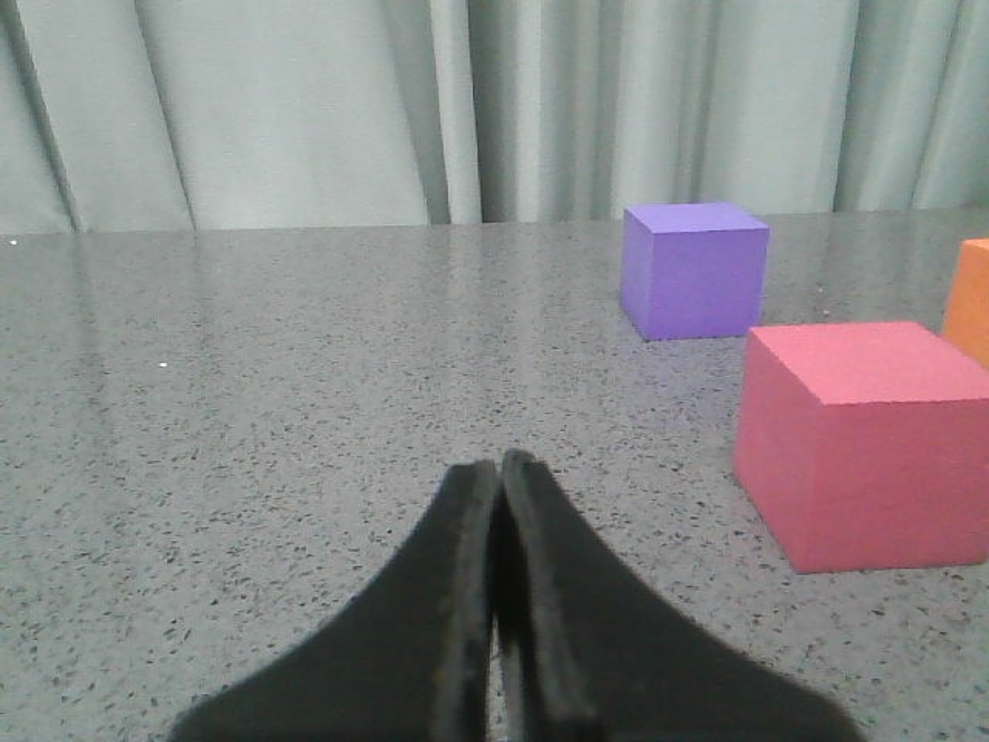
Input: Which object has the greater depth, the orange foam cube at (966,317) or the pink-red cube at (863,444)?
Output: The orange foam cube, by depth.
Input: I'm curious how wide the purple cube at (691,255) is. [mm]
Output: I'd estimate 79 millimetres.
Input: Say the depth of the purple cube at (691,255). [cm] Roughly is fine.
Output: 39 centimetres from the camera.
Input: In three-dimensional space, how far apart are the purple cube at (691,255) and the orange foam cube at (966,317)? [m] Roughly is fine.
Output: Close to 0.13 metres.
